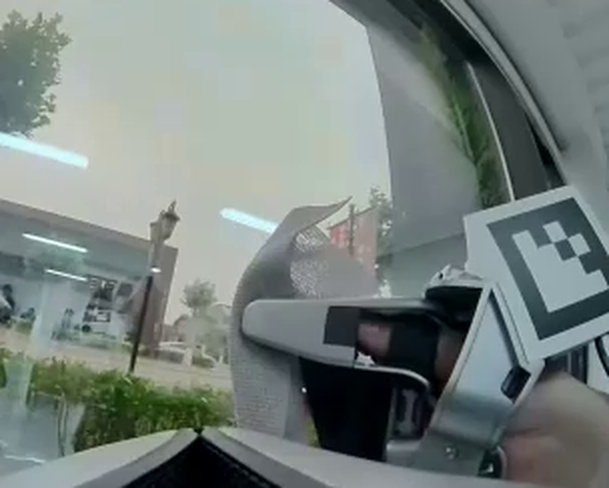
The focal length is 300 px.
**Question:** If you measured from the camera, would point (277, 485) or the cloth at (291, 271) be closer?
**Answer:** point (277, 485)

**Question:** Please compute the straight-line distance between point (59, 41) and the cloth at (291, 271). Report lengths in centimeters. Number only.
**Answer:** 71.3

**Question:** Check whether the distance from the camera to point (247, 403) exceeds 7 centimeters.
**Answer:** Yes

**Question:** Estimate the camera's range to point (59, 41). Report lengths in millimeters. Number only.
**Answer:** 444

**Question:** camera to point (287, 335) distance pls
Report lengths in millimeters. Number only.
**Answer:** 153

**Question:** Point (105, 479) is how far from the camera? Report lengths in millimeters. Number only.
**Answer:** 56

